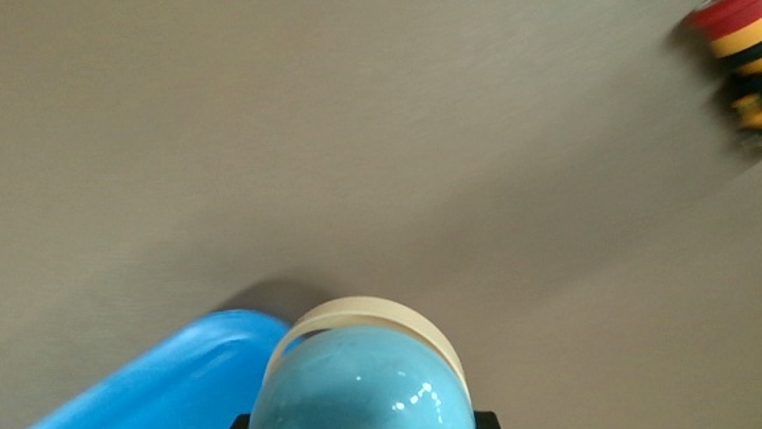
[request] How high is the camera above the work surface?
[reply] It's 26.0 centimetres up.
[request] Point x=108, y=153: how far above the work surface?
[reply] Its height is 0.0 centimetres.
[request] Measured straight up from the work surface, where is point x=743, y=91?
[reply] Its height is 1.7 centimetres.
